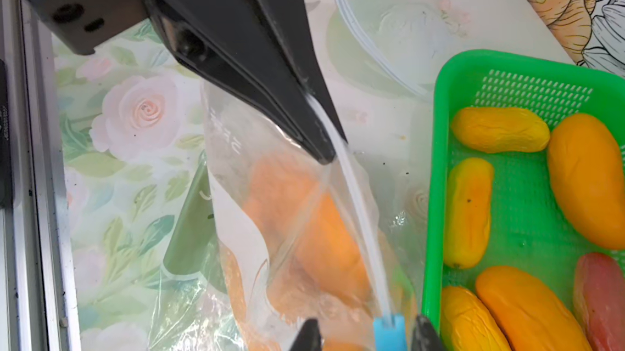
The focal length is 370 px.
In terms of the image's left and right, which way does the green basket at pixel [529, 206] go to reach the blue slider? left
To reach the green basket at pixel [529, 206], which is stationary, would the blue slider move closer to the camera or farther from the camera? farther
